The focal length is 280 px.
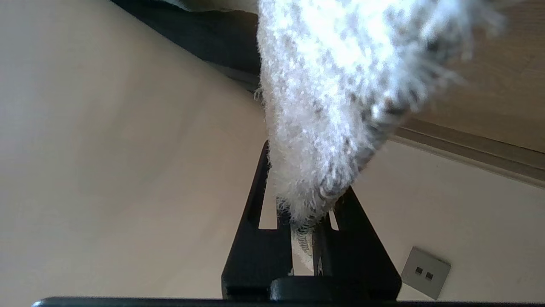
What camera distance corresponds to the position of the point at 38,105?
0.24m

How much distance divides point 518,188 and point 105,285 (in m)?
0.76

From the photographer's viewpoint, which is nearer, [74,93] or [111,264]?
[74,93]

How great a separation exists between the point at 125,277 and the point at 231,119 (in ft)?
0.90

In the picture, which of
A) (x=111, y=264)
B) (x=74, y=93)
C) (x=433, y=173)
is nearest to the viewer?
(x=74, y=93)

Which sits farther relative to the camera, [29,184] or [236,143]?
[236,143]

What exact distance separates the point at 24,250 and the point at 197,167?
21.1 cm

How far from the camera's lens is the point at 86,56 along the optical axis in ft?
0.82

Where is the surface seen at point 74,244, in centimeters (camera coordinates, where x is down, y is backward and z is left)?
(10.4, -30.9, 22.9)

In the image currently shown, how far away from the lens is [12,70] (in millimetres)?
215

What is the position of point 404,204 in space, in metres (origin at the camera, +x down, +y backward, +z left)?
(0.122, -0.666, -0.314)

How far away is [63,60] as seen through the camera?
0.779 feet

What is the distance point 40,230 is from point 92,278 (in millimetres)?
103

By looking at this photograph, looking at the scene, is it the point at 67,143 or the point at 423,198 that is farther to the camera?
the point at 423,198

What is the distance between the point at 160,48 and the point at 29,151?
0.16m

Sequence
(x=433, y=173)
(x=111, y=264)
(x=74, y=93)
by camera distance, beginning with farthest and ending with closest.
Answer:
1. (x=433, y=173)
2. (x=111, y=264)
3. (x=74, y=93)

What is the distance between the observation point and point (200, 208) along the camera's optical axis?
0.46 m

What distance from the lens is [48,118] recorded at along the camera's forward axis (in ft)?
0.81

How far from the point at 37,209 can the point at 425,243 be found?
27.11 inches

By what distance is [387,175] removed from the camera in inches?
27.49

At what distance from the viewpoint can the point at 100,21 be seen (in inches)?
9.75

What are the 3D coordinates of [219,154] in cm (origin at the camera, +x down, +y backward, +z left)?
(0.0, -44.5, 9.0)

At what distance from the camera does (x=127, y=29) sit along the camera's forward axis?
0.880 feet
